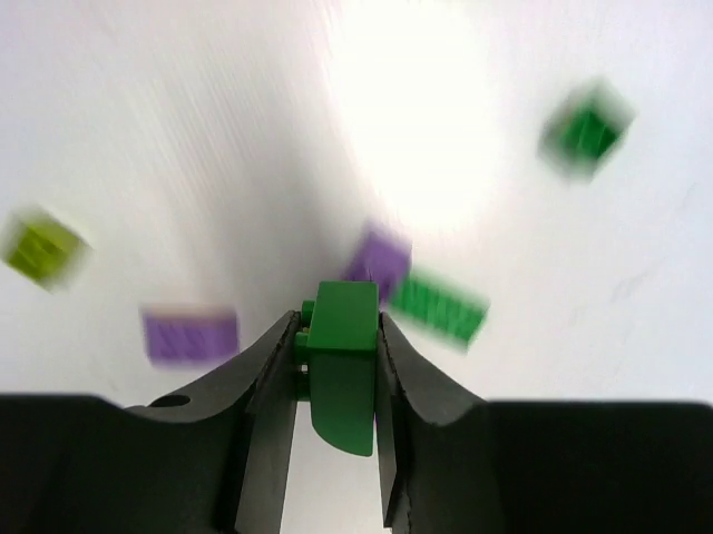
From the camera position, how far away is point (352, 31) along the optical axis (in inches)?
9.85

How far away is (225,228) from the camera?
0.281m

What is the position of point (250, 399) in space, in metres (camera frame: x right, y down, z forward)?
(-0.019, 0.023, 0.079)

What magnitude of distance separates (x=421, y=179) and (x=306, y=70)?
9.4 cm

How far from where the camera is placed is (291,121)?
0.263 meters

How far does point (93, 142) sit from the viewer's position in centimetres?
26.6

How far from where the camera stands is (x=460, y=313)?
0.948 feet

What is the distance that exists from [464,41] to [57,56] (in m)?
0.238

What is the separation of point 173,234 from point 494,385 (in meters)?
0.245

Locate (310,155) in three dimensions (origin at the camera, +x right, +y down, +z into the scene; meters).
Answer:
(-0.029, -0.073, 0.269)

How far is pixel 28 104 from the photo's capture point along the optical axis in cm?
25.9

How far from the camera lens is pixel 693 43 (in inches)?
9.95

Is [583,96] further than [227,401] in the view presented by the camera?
Yes

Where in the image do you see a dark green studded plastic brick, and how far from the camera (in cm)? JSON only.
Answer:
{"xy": [340, 378], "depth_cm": 12.6}

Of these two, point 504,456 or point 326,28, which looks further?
point 326,28

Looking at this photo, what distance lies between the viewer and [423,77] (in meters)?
0.257

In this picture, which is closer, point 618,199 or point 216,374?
point 216,374

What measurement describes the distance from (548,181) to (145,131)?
252 mm
